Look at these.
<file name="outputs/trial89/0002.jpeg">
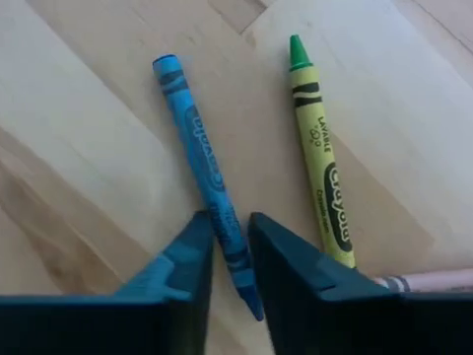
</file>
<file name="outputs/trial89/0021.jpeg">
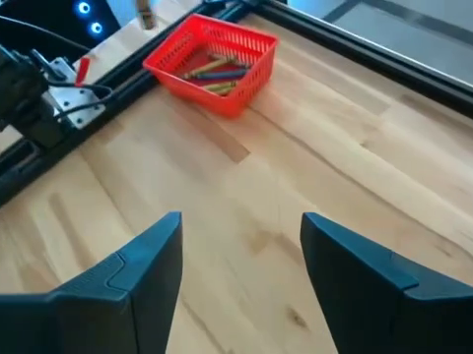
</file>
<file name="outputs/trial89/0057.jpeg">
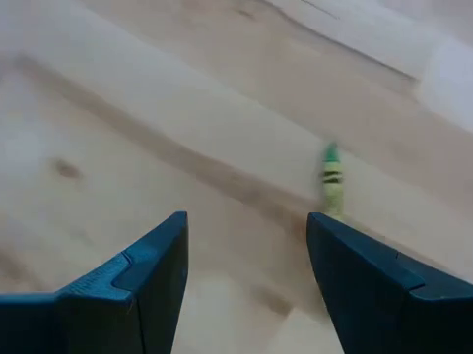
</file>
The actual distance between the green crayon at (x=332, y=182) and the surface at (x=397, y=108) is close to 5.8 centimetres.
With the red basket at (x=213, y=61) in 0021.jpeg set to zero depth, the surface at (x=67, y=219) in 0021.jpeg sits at -7.7 centimetres.
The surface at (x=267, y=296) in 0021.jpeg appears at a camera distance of 30.3 centimetres.
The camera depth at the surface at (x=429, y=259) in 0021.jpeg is 29.0 centimetres.
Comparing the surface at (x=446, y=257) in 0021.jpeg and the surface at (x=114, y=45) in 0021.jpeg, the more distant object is the surface at (x=114, y=45) in 0021.jpeg.
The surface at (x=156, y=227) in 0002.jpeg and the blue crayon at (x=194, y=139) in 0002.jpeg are 3.1 centimetres apart.
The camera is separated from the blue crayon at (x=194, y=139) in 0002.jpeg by 9.5 centimetres.
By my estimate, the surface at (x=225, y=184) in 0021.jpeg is 37.2 centimetres from the camera.
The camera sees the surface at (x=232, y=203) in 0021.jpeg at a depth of 35.9 centimetres.
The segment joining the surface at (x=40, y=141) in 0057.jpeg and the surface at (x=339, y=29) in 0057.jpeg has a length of 19.7 centimetres.
